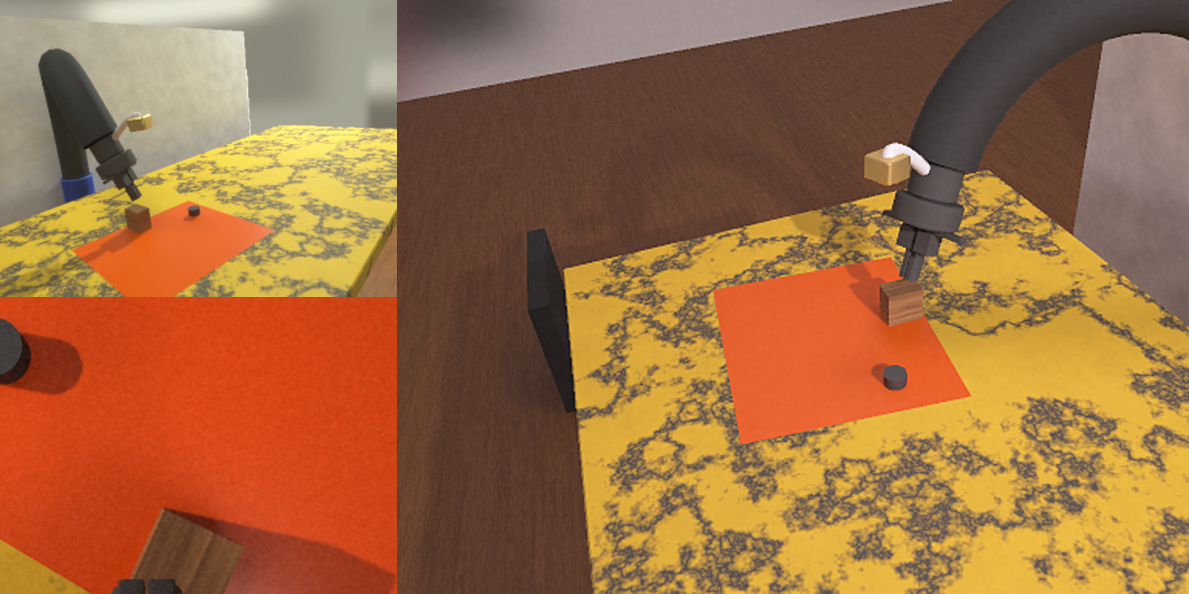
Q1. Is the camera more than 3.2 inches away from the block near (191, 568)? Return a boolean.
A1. True

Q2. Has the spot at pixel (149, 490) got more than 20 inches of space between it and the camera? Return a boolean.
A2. False

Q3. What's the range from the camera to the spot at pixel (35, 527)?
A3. 7.1 inches

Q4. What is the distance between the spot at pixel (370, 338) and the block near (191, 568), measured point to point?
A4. 5.0 inches

